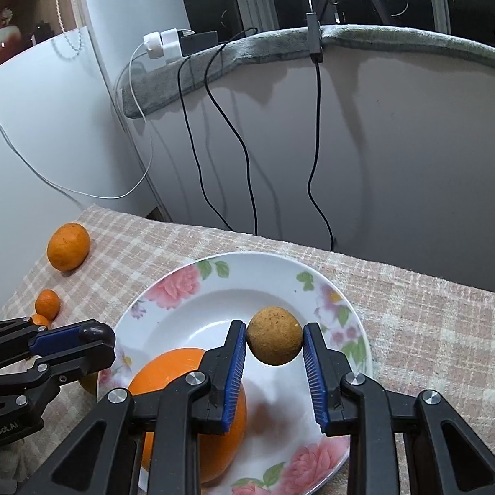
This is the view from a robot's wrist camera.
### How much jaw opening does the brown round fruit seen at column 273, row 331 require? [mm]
around 27 mm

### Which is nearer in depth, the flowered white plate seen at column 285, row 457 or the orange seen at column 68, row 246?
the flowered white plate

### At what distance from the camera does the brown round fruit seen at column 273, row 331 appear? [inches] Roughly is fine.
around 4 in

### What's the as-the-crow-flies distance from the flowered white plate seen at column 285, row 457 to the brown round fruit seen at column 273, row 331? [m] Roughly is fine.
around 0.07 m

